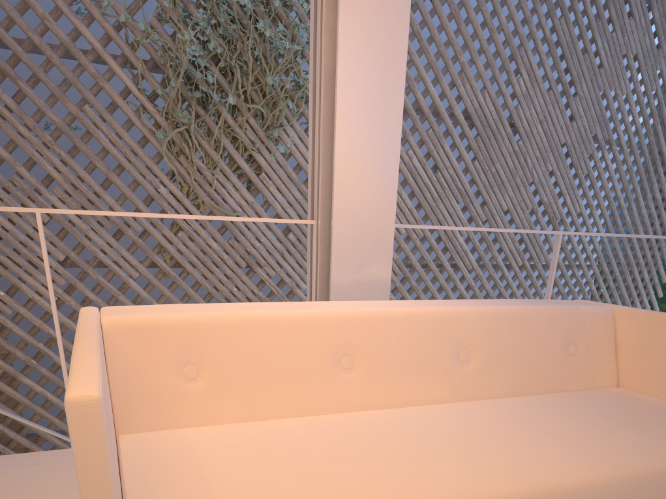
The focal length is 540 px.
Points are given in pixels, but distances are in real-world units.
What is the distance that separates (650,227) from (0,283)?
14.8 feet

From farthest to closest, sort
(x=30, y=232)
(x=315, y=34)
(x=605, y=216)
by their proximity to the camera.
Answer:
(x=605, y=216) > (x=30, y=232) > (x=315, y=34)

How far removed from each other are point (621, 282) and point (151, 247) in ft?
11.2

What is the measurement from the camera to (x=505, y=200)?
11.8ft

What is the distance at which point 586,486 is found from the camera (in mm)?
583

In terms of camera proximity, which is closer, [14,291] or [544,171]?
[14,291]

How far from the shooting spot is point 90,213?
1.16 metres

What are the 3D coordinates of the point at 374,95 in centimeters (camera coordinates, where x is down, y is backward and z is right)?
(-28, -128, 8)

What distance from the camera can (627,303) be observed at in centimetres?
428

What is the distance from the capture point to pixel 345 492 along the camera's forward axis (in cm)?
51

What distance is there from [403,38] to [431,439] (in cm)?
88

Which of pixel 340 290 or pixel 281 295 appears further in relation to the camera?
pixel 281 295

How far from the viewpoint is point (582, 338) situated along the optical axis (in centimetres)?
103

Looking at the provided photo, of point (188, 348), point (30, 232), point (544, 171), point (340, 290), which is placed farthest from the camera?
point (544, 171)

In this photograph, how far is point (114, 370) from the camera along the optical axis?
0.72m

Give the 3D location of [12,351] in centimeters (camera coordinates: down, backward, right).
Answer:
(41, -231, -137)

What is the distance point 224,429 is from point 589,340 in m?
0.72

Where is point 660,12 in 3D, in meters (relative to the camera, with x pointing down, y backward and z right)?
(-1.33, -4.06, 1.99)

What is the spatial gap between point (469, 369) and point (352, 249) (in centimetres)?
44

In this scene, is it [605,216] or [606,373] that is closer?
[606,373]

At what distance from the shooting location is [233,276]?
2.78m

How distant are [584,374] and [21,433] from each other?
2.41 metres

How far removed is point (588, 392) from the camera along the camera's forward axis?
0.96 metres
